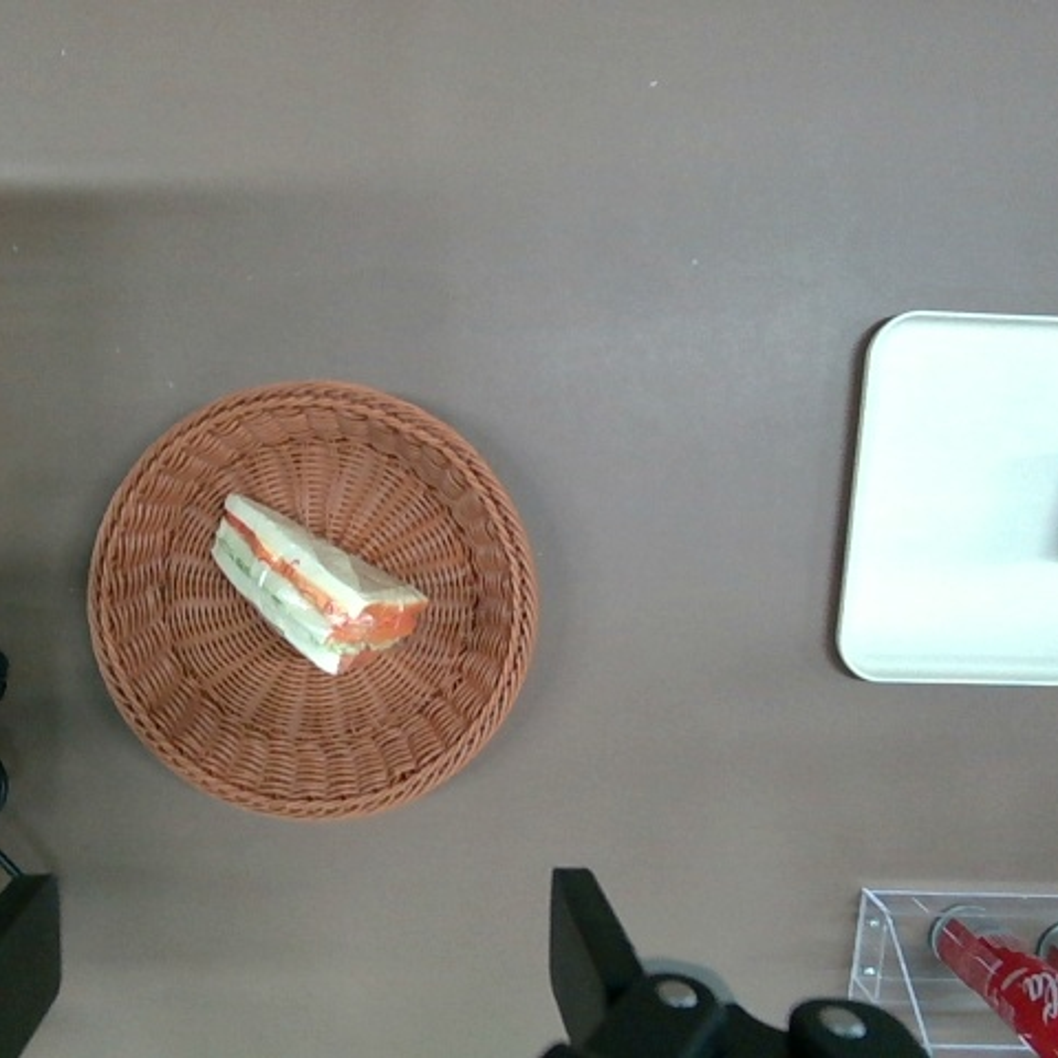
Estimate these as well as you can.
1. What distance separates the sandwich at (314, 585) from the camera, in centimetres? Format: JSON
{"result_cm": 50.6}
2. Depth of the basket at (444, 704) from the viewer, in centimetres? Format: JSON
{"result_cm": 59.7}
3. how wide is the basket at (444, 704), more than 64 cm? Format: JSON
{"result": false}
